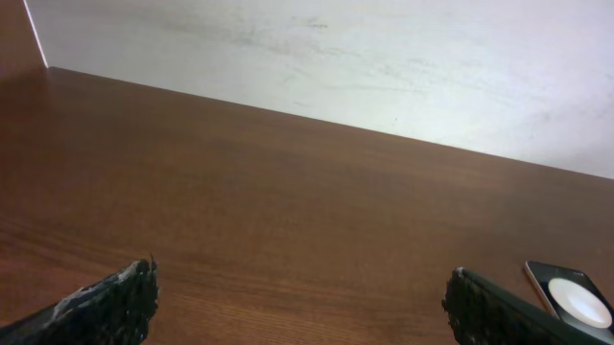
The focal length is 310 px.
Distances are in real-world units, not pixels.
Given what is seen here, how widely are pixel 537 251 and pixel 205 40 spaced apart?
2.018ft

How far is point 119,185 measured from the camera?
0.366 meters

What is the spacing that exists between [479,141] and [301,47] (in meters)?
0.390

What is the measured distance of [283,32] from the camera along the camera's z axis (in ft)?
1.791

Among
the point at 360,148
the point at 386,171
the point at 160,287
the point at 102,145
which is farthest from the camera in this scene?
the point at 360,148

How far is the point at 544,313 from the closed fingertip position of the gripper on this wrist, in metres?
0.060

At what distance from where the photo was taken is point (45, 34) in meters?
0.587

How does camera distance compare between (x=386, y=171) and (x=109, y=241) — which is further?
(x=386, y=171)

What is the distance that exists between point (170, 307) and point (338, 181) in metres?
0.272

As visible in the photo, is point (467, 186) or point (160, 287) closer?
point (160, 287)

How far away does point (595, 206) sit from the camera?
52.1 centimetres

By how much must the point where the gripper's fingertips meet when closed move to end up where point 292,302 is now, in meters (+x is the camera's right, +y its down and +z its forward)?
(-0.013, 0.082, 0.183)

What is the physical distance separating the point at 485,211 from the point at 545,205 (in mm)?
129

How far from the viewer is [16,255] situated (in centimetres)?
27.0

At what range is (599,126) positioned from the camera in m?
0.573

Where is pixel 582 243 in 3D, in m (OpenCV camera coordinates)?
(0.381, 0.098, 0.426)

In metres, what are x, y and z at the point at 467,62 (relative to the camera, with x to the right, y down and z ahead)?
(0.280, -0.193, 0.540)

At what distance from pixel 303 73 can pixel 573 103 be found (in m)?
0.492

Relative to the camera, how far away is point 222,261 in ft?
0.991

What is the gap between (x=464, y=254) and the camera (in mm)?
369

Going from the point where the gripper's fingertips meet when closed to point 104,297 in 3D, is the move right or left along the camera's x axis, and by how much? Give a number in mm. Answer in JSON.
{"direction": "left", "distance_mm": 47}

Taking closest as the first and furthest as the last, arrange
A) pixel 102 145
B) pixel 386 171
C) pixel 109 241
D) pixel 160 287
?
pixel 160 287 → pixel 109 241 → pixel 102 145 → pixel 386 171

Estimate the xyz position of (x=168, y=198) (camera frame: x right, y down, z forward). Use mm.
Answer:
(-162, 30, 362)

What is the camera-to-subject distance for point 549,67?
1.741ft

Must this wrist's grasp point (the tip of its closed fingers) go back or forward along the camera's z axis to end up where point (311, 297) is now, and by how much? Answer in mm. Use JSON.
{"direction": "forward", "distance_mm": 190}

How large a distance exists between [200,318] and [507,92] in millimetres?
604
